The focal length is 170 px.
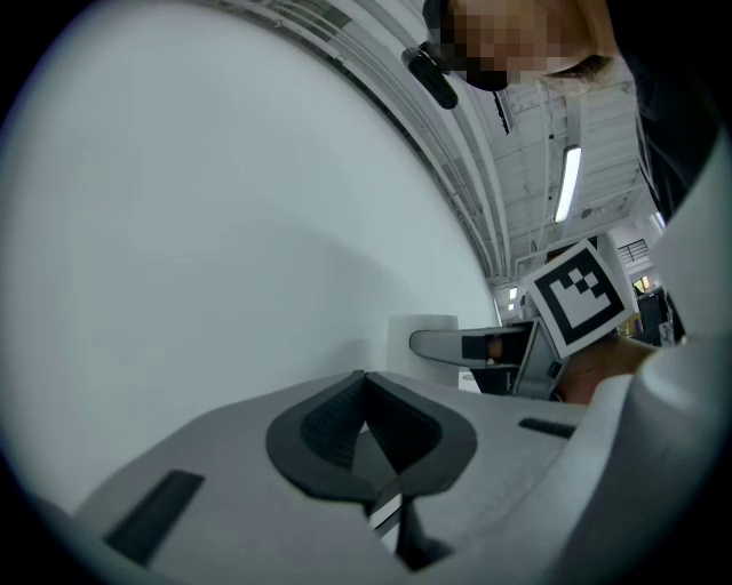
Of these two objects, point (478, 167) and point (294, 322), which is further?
point (478, 167)

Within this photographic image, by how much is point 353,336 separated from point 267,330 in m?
0.110

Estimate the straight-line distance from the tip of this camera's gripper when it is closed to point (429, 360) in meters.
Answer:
0.088

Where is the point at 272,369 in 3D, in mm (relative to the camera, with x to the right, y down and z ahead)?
(-84, 71, 138)

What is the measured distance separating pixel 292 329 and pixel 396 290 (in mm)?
215

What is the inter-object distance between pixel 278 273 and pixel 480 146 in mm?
1657

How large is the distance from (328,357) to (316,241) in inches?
5.56

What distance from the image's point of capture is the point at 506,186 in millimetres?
1576

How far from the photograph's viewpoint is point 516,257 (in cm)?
285.6

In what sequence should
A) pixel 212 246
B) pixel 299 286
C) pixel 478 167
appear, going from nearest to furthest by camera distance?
pixel 212 246 → pixel 299 286 → pixel 478 167

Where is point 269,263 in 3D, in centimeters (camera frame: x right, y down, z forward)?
(-9.6, -2.8, 15.9)

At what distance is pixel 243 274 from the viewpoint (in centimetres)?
13.8

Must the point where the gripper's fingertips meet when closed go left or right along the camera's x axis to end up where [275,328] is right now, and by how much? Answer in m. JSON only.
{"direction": "left", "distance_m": 0.093}

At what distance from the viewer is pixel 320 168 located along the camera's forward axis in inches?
9.69

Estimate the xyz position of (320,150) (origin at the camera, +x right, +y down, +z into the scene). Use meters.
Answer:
(-0.081, -0.258, 0.257)

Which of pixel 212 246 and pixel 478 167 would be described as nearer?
pixel 212 246

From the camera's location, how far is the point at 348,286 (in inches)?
9.20

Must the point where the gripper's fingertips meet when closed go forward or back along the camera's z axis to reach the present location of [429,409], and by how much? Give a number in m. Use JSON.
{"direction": "back", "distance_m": 0.054}

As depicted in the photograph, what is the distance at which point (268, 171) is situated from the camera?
0.569ft

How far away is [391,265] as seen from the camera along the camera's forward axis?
0.335 meters

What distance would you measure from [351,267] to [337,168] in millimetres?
202

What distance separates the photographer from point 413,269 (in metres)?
0.414

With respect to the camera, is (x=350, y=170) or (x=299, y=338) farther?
(x=350, y=170)

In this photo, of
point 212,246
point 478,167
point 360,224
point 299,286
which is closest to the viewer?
point 212,246

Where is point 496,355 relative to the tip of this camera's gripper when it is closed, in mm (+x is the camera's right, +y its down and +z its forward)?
(98, -1, 5)

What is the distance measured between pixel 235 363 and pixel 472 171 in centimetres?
181.9

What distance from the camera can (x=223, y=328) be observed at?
117 mm
